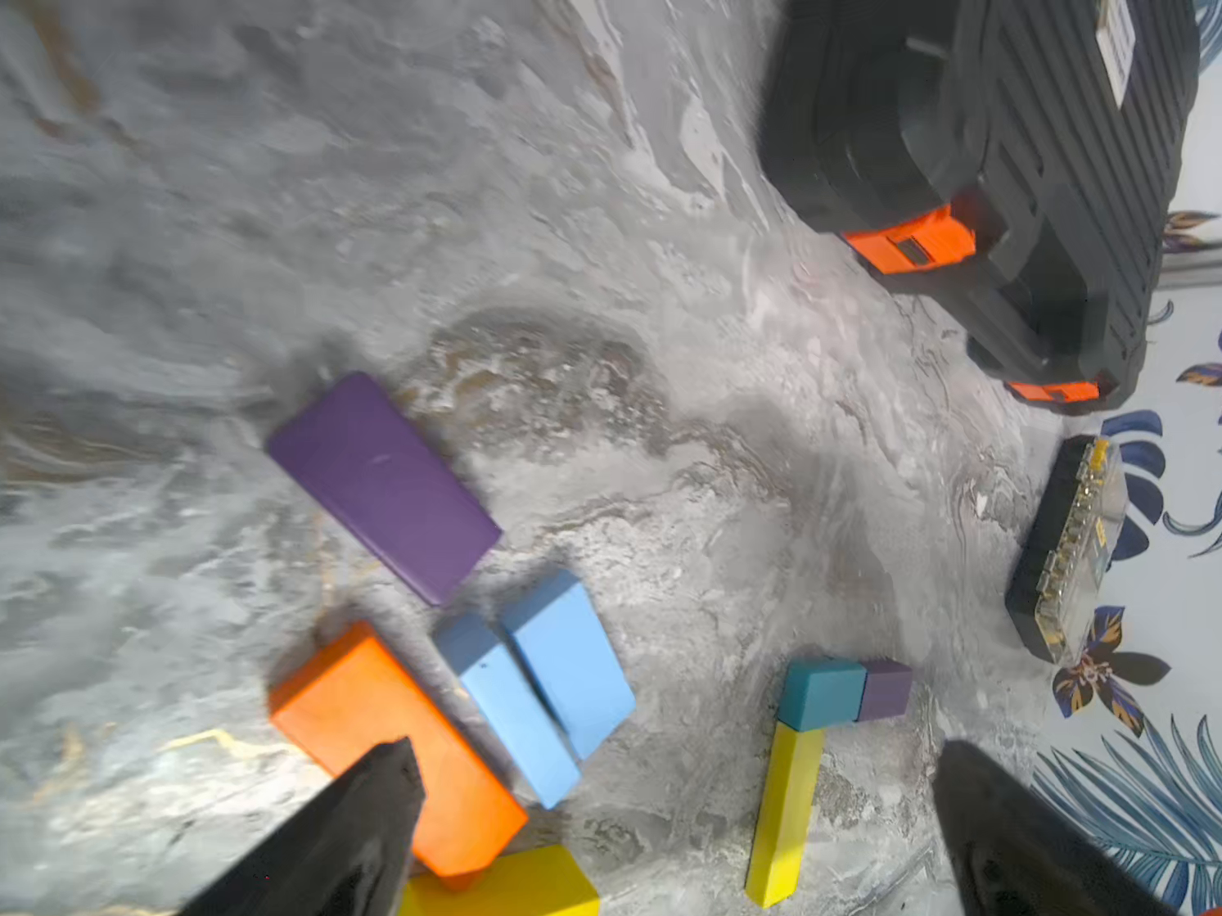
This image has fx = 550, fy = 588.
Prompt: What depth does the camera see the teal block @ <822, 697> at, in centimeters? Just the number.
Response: 29.9

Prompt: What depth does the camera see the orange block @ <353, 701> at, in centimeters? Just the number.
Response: 15.0

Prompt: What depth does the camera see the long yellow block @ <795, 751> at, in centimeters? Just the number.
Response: 29.0

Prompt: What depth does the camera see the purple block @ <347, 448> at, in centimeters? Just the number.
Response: 14.2

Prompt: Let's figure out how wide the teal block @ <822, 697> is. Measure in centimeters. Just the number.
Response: 3.5

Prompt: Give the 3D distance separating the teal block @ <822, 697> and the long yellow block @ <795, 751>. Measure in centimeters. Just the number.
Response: 3.0

